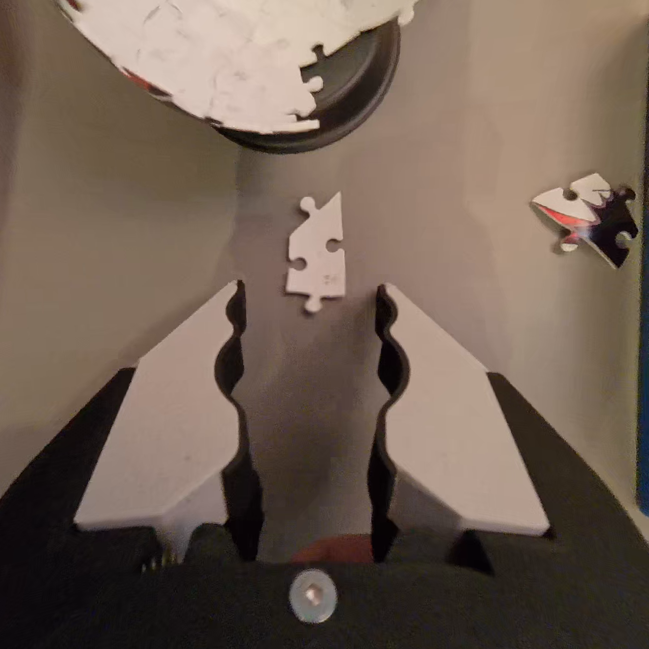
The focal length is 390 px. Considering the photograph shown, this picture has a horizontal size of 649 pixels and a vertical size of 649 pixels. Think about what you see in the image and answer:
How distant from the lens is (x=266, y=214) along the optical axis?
0.161 meters

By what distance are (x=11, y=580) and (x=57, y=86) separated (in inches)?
7.61

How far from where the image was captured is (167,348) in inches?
3.82

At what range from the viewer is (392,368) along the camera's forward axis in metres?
0.101

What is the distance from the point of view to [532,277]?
0.156m

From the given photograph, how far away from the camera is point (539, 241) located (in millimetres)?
157

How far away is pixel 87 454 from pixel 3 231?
0.483 ft

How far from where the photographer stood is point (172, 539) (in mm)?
63

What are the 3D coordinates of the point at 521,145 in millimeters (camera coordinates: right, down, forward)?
(77, -71, 159)

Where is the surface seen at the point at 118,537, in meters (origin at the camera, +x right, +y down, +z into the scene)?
(-0.031, 0.032, 0.058)

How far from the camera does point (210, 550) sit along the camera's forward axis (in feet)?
0.185

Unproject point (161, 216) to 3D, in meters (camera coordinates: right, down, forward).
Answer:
(-0.068, -0.045, 0.162)

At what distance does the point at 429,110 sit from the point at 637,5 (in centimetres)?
9.0

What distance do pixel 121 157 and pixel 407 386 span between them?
0.507 ft

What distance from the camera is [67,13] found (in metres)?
0.091

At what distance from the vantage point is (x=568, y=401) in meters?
0.153
